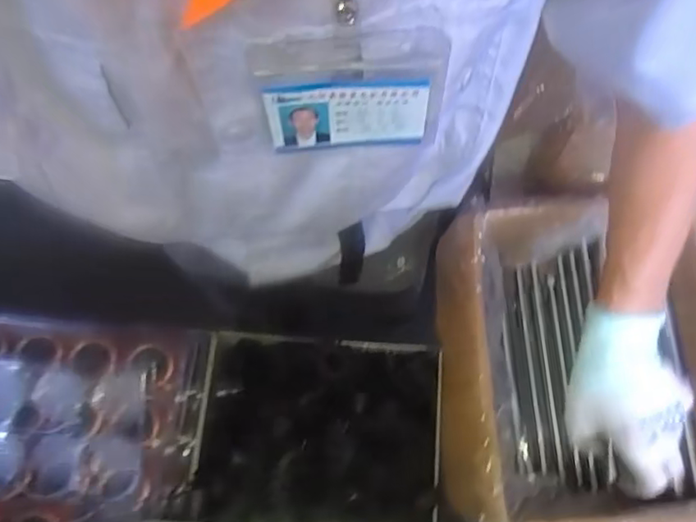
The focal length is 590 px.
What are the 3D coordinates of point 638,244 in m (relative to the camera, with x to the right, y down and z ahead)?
(0.215, -0.012, 0.424)

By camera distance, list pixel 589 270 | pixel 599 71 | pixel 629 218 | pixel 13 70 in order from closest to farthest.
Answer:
pixel 13 70 → pixel 599 71 → pixel 629 218 → pixel 589 270

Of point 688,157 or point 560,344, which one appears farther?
point 560,344

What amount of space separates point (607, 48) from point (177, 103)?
236 millimetres

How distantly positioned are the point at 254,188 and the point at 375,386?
219 millimetres

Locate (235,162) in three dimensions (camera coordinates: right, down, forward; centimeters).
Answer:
(-7.0, -6.1, 37.5)

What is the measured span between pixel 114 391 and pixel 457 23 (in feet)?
1.220

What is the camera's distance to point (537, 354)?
59.9 centimetres

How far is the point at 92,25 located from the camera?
262mm

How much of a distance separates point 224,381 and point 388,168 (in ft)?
0.838

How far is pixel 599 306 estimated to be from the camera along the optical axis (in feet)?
1.474

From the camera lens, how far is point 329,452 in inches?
18.37

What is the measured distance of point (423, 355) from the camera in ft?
1.769

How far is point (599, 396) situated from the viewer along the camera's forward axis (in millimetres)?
449

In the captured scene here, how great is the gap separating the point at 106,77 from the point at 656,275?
389 mm

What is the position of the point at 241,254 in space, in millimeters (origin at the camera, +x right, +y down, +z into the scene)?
(-97, -5, 547)

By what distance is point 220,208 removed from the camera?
1.367 ft

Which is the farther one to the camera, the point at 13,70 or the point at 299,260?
the point at 299,260

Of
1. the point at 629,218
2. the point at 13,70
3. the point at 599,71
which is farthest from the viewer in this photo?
the point at 629,218

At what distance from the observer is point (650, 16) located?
29.3 cm

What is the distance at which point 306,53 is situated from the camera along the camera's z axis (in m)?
0.293

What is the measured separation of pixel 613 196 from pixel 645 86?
0.396 ft
